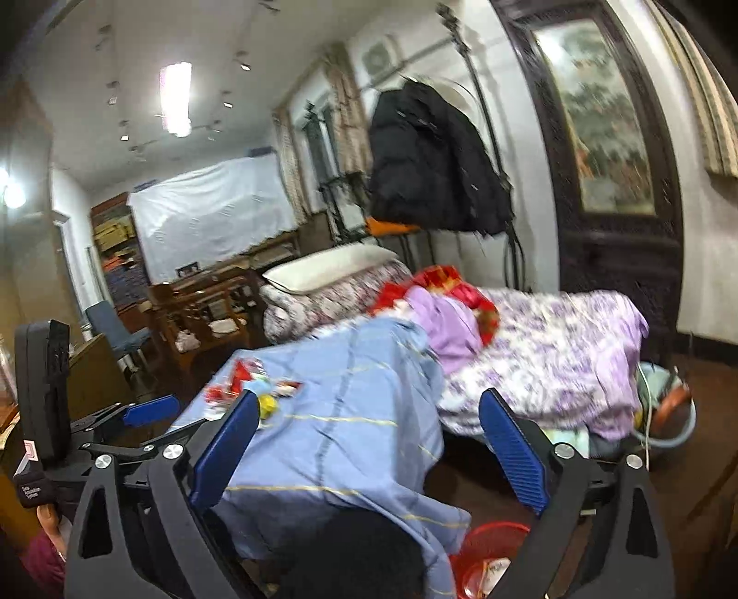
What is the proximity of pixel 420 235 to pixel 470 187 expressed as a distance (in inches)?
34.64

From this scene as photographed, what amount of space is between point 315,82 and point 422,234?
197.2 centimetres

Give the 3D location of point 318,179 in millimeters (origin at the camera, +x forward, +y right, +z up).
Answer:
(2946, -595, 1542)

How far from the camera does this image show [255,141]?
118.51 inches

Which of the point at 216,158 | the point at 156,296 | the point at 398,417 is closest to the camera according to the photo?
the point at 398,417

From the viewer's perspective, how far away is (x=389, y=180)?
942 mm

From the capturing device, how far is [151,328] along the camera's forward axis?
1.53m

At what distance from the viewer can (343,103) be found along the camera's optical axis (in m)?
1.82

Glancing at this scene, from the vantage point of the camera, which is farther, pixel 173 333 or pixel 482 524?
pixel 173 333

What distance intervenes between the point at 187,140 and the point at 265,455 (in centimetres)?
360.1

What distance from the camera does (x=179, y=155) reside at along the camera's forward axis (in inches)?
97.99

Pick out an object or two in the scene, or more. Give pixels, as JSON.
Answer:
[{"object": "blue basin", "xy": [668, 414]}]

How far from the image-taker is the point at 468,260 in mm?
1603

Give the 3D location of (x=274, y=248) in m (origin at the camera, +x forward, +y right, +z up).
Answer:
(3.375, -1.208, 0.827)

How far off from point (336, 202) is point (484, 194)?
62.56 inches

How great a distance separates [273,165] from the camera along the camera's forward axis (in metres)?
3.21

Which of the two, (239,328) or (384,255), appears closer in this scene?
(239,328)

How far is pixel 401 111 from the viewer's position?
878mm
